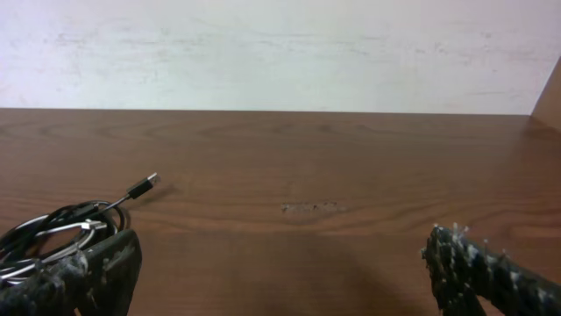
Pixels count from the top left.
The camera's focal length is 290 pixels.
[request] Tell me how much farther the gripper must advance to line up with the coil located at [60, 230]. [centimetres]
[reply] 17 cm
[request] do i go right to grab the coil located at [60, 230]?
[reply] No
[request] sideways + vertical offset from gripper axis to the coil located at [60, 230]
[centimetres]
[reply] 24 cm left, then 13 cm down
